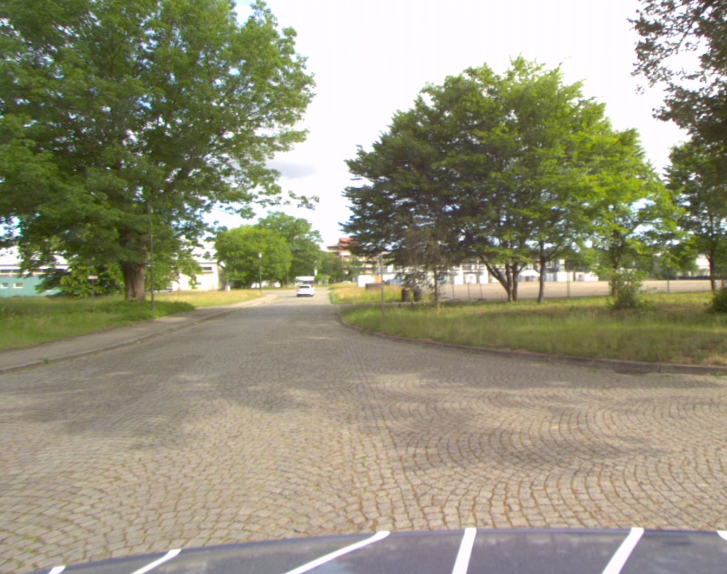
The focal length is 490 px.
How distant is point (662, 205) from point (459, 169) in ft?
38.3

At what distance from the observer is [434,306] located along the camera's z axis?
77.3 feet

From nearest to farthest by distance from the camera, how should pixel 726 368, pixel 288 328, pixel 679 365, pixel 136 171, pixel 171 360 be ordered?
pixel 726 368
pixel 679 365
pixel 171 360
pixel 288 328
pixel 136 171

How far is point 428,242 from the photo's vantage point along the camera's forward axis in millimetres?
19815

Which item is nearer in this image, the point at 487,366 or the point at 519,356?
the point at 487,366

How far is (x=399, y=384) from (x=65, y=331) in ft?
45.5

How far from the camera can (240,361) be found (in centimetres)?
1139

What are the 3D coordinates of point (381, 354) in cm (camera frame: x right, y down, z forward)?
(55, 161, 1188)

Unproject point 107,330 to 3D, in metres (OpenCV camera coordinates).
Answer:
(-8.48, 1.51, 19.61)

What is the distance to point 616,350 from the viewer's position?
29.7 feet

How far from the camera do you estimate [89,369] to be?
11988mm

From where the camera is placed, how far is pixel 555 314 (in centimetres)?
1618

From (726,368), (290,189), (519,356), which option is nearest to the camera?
(726,368)

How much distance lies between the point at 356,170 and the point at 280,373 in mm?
15267

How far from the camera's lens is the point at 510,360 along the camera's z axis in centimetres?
1010

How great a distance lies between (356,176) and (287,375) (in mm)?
16532

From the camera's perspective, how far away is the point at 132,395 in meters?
8.53

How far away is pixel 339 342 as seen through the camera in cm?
1487

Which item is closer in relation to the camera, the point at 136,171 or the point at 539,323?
the point at 539,323

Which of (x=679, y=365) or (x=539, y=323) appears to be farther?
(x=539, y=323)

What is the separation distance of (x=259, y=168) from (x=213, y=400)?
819 inches

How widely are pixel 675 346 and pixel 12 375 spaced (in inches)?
539

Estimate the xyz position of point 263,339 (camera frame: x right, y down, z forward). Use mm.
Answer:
(-2731, 1544, 15691)
